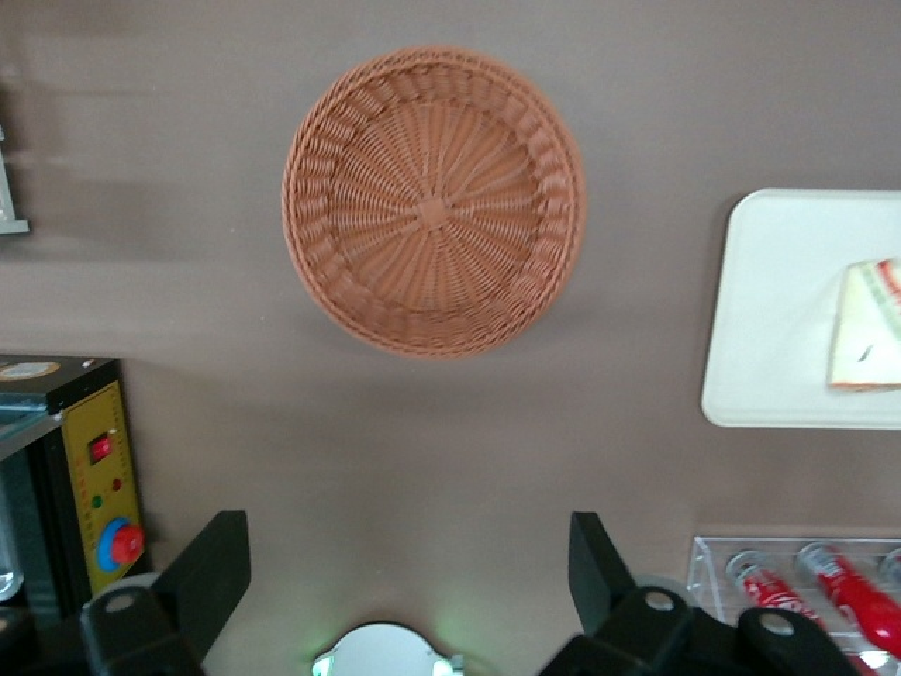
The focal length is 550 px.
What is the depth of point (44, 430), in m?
0.51
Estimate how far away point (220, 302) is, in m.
0.61
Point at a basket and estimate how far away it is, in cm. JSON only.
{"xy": [434, 197], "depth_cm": 56.3}
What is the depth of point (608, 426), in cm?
64.5
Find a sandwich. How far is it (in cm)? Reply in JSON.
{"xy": [866, 328], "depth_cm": 56.9}
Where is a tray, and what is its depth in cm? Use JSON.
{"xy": [775, 311], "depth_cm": 60.3}
